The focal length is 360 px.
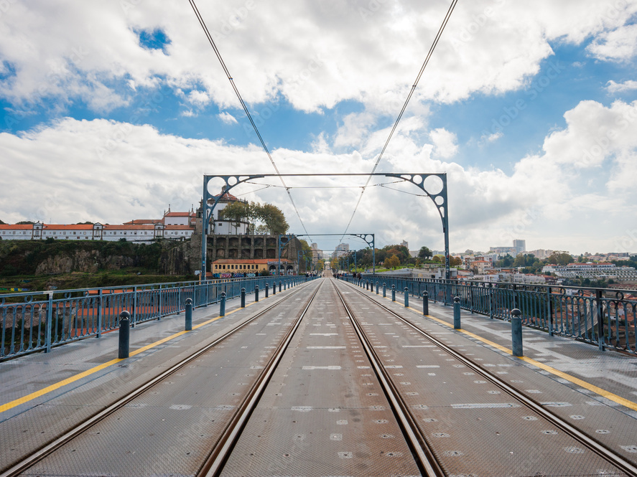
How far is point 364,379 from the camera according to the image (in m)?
5.66

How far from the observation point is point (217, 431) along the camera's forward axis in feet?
12.3

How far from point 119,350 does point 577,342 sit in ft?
32.5

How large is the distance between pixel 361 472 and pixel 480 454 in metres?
1.14

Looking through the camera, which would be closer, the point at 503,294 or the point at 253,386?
the point at 253,386

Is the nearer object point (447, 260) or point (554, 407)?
point (554, 407)

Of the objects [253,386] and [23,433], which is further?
[253,386]

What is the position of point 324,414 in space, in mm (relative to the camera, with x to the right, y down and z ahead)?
(80, 2072, 4210)

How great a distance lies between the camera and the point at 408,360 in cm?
686

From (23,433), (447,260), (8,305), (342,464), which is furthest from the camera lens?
(447,260)

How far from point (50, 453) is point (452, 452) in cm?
367

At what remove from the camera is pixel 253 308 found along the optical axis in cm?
1716

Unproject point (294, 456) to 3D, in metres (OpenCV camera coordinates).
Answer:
(-0.22, 1.97, 3.23)

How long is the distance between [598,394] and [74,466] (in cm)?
603

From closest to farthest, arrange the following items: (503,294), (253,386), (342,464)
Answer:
(342,464) → (253,386) → (503,294)

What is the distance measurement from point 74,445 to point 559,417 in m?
5.06

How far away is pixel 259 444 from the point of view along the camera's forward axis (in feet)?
11.5

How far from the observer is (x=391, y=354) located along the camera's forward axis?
291 inches

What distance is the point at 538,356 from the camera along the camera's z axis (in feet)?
22.8

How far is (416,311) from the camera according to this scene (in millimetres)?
15288

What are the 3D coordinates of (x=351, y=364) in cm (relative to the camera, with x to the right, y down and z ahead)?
(62, 236, 669)

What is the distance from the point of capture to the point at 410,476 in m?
2.90

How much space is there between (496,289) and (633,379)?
7299mm
